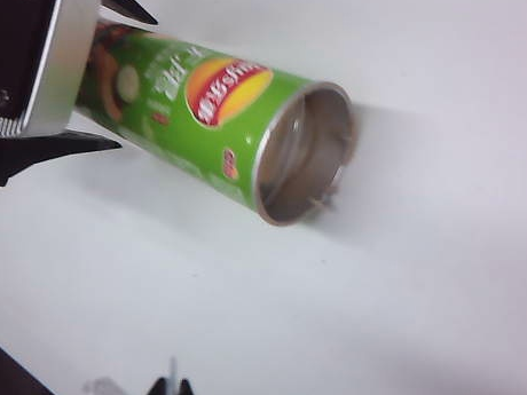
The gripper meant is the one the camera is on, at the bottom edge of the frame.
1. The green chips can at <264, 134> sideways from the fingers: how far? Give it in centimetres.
From here, 2.4 centimetres right.
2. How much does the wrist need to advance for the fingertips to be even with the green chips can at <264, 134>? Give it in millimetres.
The green chips can at <264, 134> is 133 millimetres ahead.
